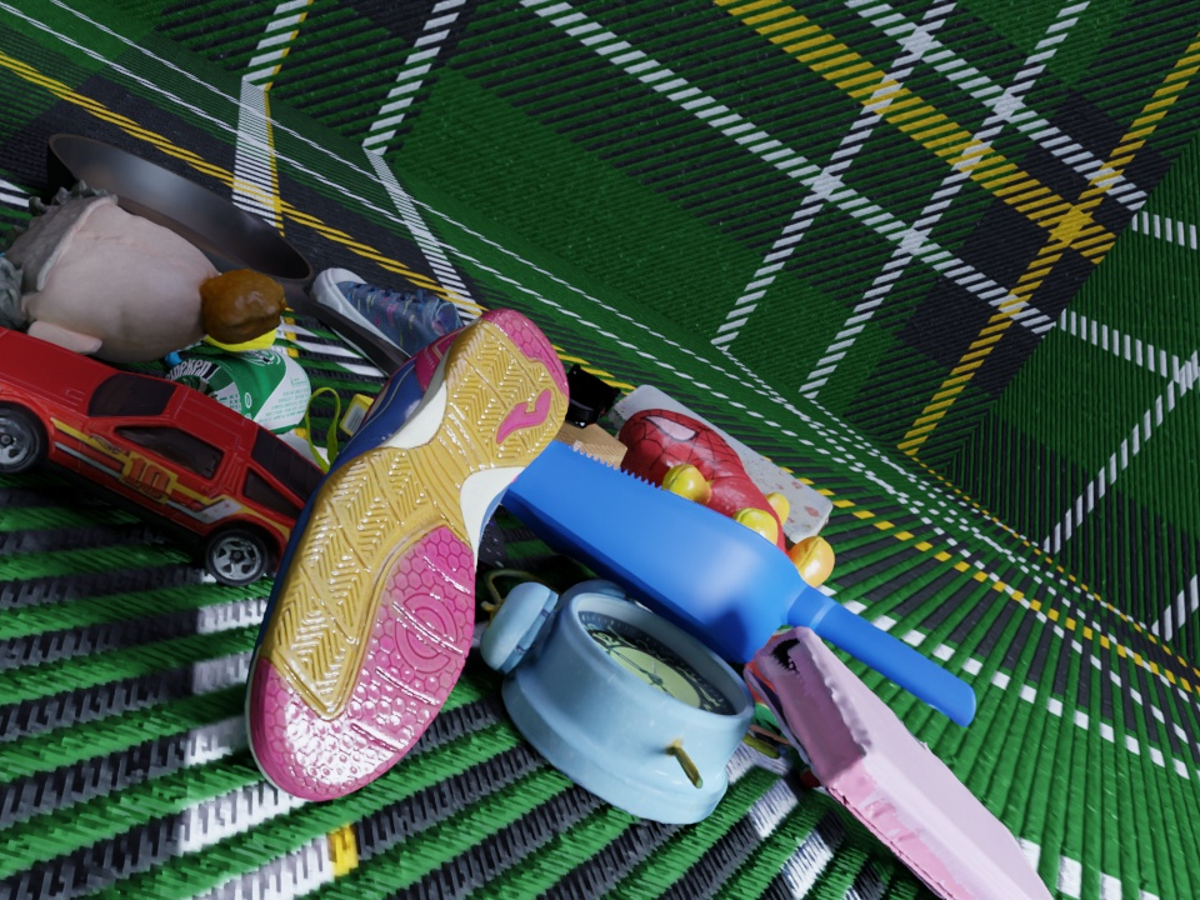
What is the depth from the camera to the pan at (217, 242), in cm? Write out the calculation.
Edges: (48, 159), (409, 354)
True span parallel to the image plane ≈ 32.6 cm
Span in pixels = sqrt((409 - 48)^2 + (354 - 159)^2) = 410 px
Focal length ≈ 1150 px
Depth = focal length * true span / span in pixels = 1150 * 32.6 / 410 = 91.4 cm
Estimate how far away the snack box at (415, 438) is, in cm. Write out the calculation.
Edges: (348, 408), (511, 481)
True span parallel to the image plane ≈ 11.8 cm
Span in pixels = sqrt((511 - 348)^2 + (481 - 408)^2) = 179 px
Depth = focal length * true span / span in pixels = 1150 * 11.8 / 179 = 75.8 cm
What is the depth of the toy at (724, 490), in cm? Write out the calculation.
Edges: (620, 427), (836, 560)
True span parallel to the image plane ≈ 21.0 cm
Span in pixels = sqrt((836 - 620)^2 + (560 - 427)^2) = 254 px
Depth = focal length * true span / span in pixels = 1150 * 21.0 / 254 = 95.1 cm
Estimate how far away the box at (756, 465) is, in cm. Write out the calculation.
Edges: (622, 397), (822, 528)
True span parallel to the image plane ≈ 22.8 cm
Span in pixels = sqrt((822 - 622)^2 + (528 - 397)^2) = 239 px
Depth = focal length * true span / span in pixels = 1150 * 22.8 / 239 = 109.7 cm
